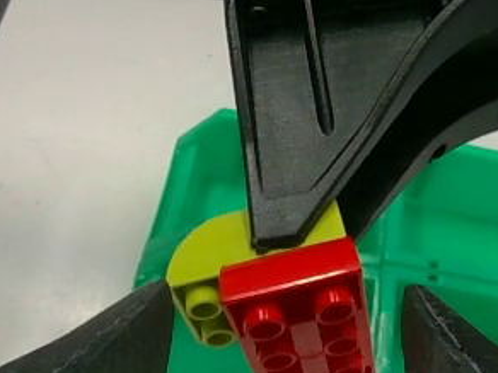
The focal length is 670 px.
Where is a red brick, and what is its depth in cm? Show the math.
Location: (299, 326)
Edges: (242, 346), (367, 314)
Apparent span = √((367 − 242)² + (346 − 314)²) = 129 px
Physical span ≈ 3.1 cm
Distance from the camera = focal length × physical span / apparent span = 670 × 3.1 / 129 = 16.1 cm
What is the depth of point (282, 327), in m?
0.151
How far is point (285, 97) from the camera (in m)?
0.186
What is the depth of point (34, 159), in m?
0.580
